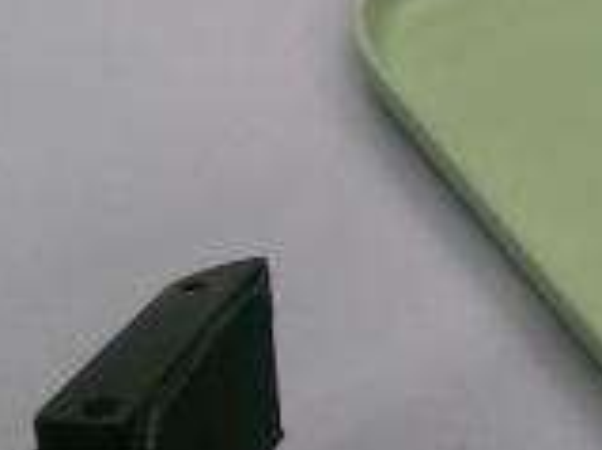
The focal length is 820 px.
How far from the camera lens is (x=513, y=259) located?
0.179 metres

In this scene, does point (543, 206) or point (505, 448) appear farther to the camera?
point (543, 206)

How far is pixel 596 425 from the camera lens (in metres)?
0.160

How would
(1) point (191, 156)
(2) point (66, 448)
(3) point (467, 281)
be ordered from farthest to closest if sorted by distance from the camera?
1. (1) point (191, 156)
2. (3) point (467, 281)
3. (2) point (66, 448)

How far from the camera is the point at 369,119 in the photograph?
20.8 cm

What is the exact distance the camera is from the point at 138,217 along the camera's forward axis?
0.196 m

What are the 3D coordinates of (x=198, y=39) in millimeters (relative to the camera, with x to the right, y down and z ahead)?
(-25, -47, 226)

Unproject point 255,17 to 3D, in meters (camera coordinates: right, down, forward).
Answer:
(-0.011, -0.055, 0.230)

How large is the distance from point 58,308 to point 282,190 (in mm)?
54

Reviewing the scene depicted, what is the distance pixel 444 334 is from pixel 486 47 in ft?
0.271

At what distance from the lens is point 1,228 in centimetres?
19.7

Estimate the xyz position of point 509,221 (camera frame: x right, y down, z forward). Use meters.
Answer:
(0.046, -0.001, 0.178)

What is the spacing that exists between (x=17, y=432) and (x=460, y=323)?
3.56 inches

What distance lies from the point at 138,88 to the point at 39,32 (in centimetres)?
3.2

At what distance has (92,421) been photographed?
0.071 m

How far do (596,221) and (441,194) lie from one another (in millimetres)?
37

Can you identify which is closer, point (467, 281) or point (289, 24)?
point (467, 281)

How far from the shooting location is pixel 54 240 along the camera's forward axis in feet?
0.637

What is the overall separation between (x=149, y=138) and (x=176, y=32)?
0.035 metres

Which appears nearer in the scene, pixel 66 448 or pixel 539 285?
pixel 66 448

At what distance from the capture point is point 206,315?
3.53 inches

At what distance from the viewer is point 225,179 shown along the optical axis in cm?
20.0

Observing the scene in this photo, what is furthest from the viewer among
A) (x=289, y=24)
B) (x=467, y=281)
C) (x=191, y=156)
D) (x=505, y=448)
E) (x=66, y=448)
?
(x=289, y=24)
